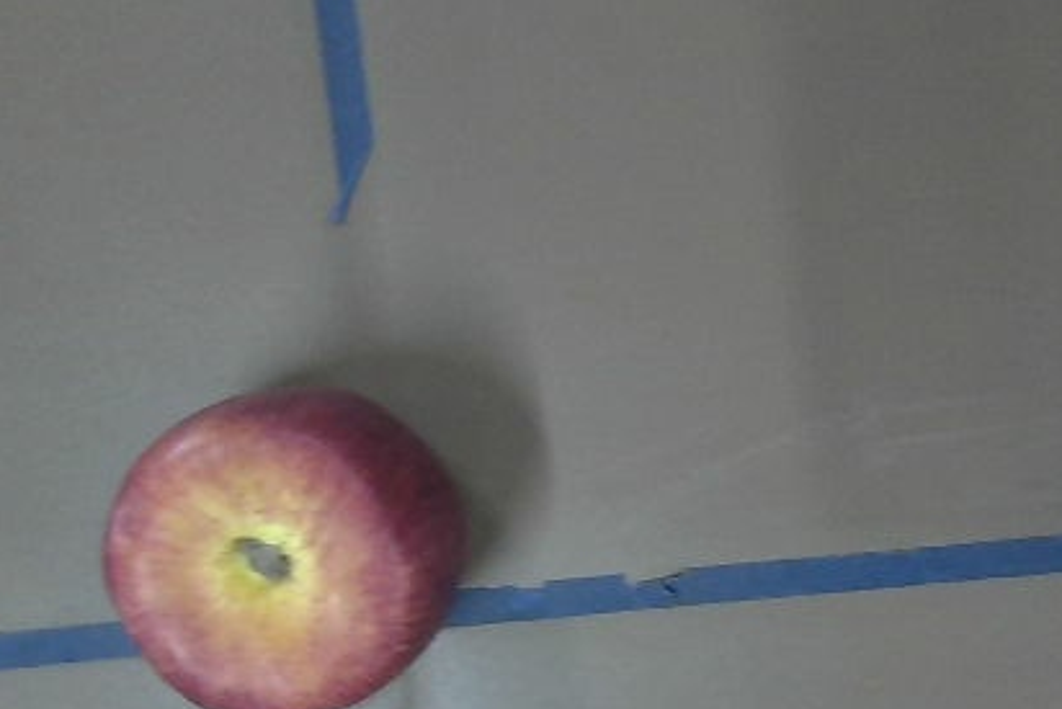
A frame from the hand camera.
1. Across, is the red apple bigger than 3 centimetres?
yes
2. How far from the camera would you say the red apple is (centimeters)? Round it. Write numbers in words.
twenty-five centimetres
